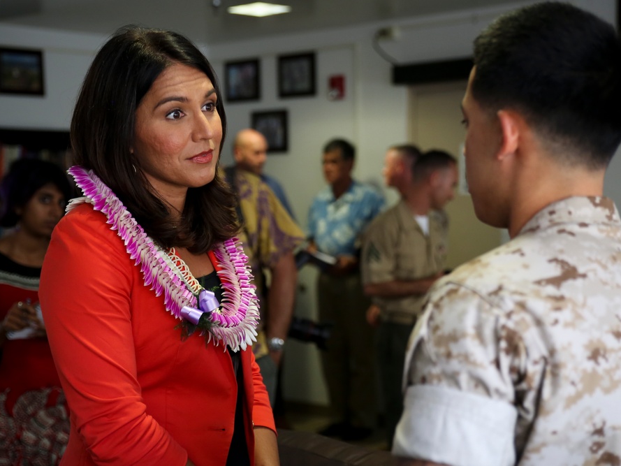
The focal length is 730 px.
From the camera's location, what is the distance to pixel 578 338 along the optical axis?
919 mm

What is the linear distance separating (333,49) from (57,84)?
2.38 meters

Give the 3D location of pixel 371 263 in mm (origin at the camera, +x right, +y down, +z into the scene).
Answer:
(352, 172, 4183)

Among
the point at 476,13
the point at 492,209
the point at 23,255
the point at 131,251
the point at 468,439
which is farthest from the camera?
the point at 476,13

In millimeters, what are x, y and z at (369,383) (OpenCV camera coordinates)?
(436, 1117, 5436)

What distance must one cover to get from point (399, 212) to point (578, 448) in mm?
3362

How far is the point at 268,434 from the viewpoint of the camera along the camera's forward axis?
1652mm

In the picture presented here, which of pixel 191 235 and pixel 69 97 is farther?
pixel 69 97

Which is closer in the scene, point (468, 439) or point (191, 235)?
point (468, 439)

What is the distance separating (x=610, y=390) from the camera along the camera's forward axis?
0.94m

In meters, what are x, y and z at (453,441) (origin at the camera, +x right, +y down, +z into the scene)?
(0.17, 0.25, 0.88)

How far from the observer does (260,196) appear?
294cm

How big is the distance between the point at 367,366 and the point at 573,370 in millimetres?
4610

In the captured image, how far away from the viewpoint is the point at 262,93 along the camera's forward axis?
21.4 ft

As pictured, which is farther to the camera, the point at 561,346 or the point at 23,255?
the point at 23,255

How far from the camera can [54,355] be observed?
1.29 metres

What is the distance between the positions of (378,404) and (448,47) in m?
2.74

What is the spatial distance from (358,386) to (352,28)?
2.83 m

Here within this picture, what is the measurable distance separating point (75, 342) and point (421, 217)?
10.6 feet

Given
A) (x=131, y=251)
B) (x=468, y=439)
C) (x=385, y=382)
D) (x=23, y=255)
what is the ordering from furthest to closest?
(x=385, y=382)
(x=23, y=255)
(x=131, y=251)
(x=468, y=439)

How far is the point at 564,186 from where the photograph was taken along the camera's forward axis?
39.4 inches

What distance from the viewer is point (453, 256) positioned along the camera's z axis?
551 cm

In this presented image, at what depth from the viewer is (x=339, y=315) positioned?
555 centimetres
